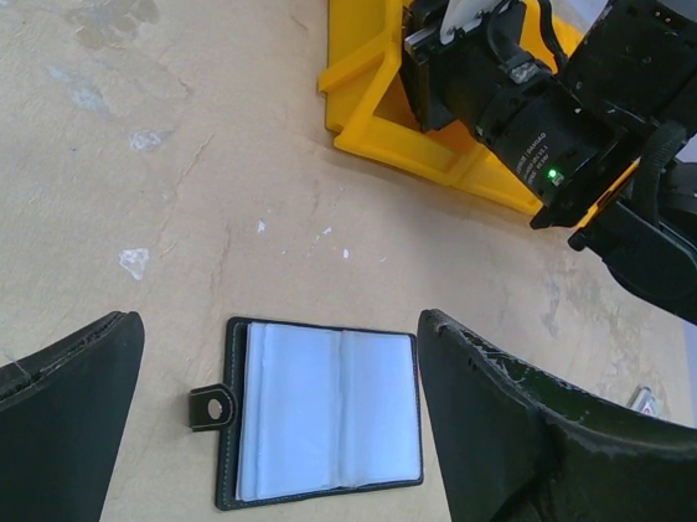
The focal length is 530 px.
Suppose you drive the end effector forward by 2.5 cm. Would you still come up short of the card holder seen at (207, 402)?
1) No 2) Yes
2)
What's the horizontal offset of the card holder from the tool tip in this view?
1) right 4.1 cm 2) left 4.1 cm
2)
